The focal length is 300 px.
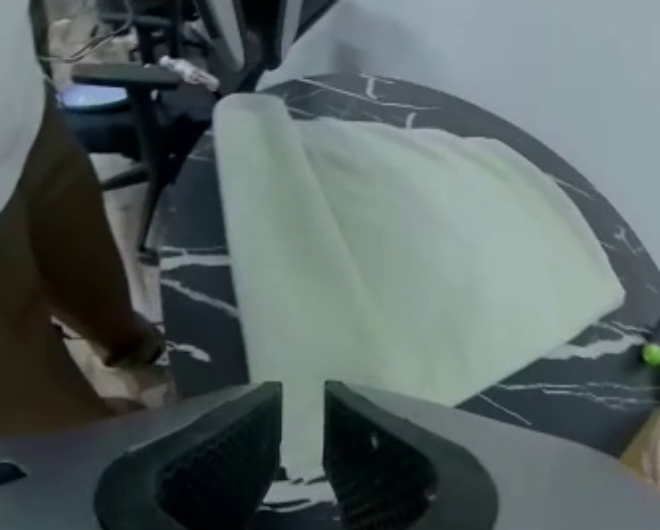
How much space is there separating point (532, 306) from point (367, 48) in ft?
3.408

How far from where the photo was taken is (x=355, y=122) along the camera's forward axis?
372mm

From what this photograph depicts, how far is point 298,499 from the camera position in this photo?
0.131 m

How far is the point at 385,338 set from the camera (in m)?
0.193

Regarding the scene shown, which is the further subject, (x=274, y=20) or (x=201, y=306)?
(x=274, y=20)

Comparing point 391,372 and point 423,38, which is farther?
point 423,38

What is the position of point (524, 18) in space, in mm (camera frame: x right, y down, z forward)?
(482, -567, 515)

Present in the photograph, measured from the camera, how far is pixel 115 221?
955 mm

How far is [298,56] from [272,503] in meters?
1.520

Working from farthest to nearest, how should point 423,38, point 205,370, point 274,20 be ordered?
point 423,38 → point 274,20 → point 205,370

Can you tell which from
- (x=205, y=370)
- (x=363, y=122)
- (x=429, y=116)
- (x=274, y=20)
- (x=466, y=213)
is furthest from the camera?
(x=429, y=116)

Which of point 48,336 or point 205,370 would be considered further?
point 48,336

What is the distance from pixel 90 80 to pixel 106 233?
1.201ft

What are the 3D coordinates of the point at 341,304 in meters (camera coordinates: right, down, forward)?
(0.008, 0.025, 0.187)

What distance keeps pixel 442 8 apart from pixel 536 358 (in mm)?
917

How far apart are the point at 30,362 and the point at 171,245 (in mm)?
175

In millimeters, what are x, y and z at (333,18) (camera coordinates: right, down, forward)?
(36, -963, 956)

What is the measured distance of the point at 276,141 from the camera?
245 mm

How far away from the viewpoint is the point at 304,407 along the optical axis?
0.496 ft

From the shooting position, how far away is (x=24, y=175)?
18.4 cm

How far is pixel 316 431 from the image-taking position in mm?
149

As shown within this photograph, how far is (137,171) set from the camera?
37.70 inches

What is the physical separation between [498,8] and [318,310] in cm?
87.0
